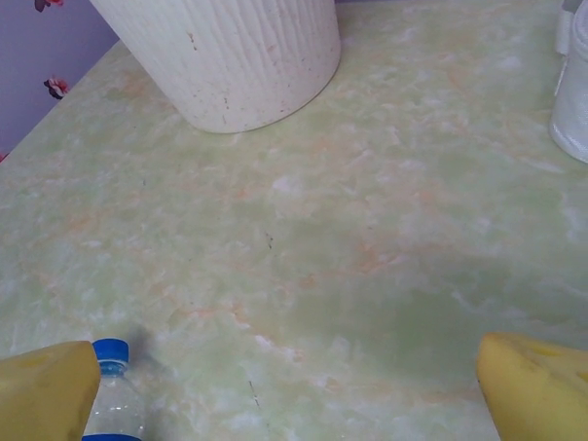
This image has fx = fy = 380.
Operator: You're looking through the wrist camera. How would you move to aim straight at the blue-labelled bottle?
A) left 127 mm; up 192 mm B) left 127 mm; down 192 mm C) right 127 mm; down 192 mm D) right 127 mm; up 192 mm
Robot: B
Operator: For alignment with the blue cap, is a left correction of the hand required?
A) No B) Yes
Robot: B
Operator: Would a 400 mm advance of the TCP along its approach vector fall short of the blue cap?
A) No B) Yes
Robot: A
